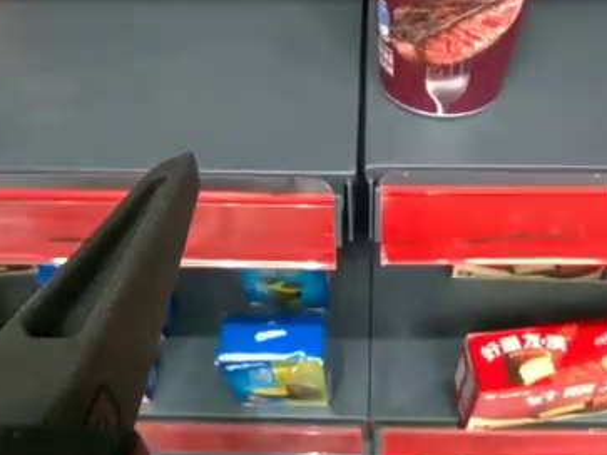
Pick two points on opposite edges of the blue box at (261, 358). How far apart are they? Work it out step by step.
Real span ~ 9.4 cm
Edge pixels: (216, 358), (323, 358)
Span in pixels = 323 - 216 = 107 px
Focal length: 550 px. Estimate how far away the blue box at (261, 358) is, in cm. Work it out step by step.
Depth = focal length * real span / span in pixels = 550 * 9.4 / 107 = 48.3 cm
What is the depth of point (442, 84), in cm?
25.0
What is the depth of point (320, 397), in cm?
54.7
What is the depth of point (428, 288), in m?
0.646
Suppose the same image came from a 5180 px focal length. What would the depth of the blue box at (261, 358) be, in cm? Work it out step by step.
Depth = focal length * real span / span in pixels = 5180 * 9.4 / 107 = 455.1 cm
